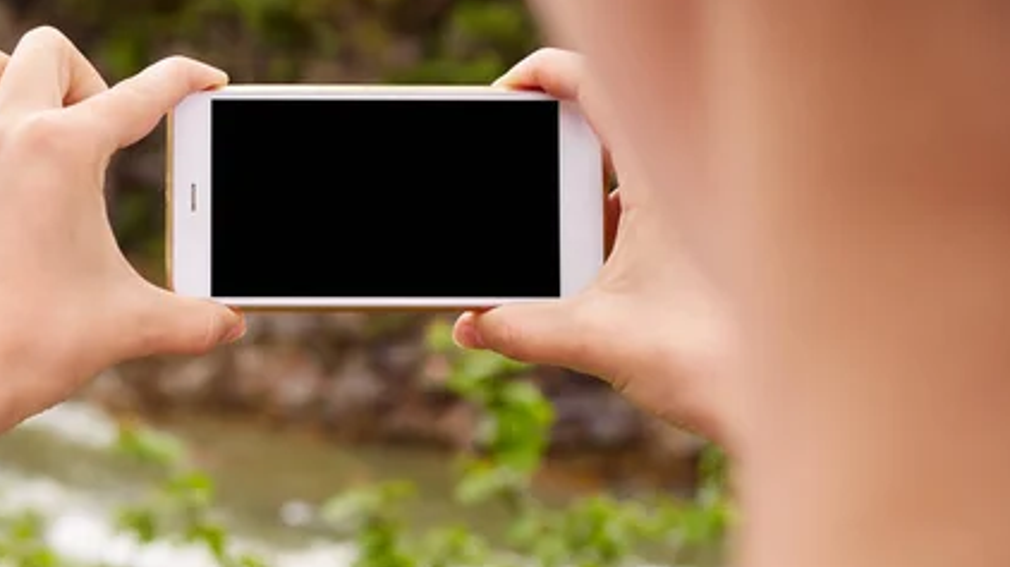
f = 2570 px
<question>Any idea how wide the smartphone at column 379, row 197 is?</question>
<answer>7.1 centimetres.</answer>
<question>Quick one: depth of the smartphone at column 379, row 197?</question>
<answer>83.0 centimetres.</answer>
<question>What's the biggest dimension of the smartphone at column 379, row 197?</question>
<answer>14.1 centimetres.</answer>
